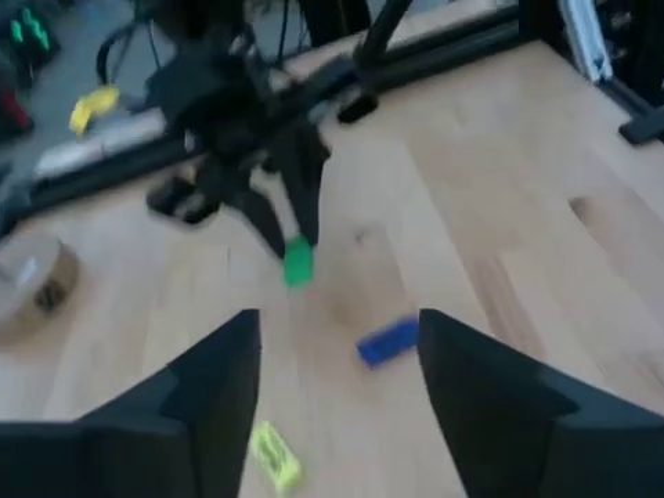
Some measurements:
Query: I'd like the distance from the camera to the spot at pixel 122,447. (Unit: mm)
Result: 41
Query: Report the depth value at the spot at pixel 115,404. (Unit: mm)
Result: 61
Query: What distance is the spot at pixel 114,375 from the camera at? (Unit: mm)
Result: 375
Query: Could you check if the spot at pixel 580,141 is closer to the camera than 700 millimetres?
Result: Yes
